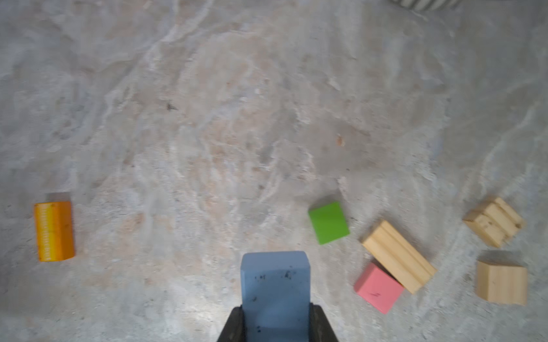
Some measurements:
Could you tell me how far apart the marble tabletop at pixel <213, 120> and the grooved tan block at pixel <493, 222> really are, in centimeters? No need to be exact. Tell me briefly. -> They're about 27 cm apart.
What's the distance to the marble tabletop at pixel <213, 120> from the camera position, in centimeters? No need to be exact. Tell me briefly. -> Looks like 23 cm.
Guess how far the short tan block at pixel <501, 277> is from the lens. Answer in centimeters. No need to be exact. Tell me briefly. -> Roughly 18 cm from the viewpoint.
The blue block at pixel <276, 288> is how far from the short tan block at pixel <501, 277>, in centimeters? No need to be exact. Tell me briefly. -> Around 22 cm, point to point.
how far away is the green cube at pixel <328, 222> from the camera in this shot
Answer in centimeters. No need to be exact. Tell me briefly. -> The depth is 20 cm.
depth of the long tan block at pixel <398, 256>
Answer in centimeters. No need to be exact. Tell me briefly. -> Roughly 19 cm.
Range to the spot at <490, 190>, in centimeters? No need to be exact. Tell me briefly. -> About 20 cm from the camera.
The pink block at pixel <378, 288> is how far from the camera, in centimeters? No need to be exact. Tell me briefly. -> It's roughly 19 cm from the lens.
